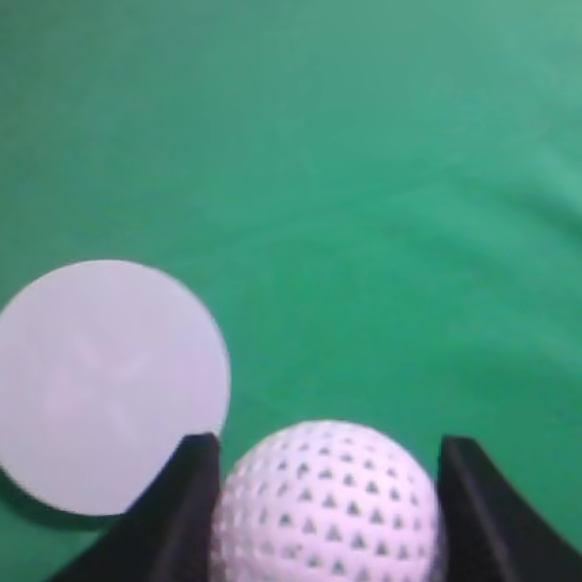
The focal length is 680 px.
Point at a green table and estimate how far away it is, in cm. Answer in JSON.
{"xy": [503, 210], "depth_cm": 30.0}
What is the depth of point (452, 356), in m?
0.30
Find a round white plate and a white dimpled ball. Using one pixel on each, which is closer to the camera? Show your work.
Round white plate: at (99, 381), depth ≈ 32.0 cm
White dimpled ball: at (324, 542), depth ≈ 9.4 cm
Depths: 9.4 < 32.0
Closer to the camera: white dimpled ball
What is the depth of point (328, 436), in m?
0.11
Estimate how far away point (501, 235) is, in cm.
29.9
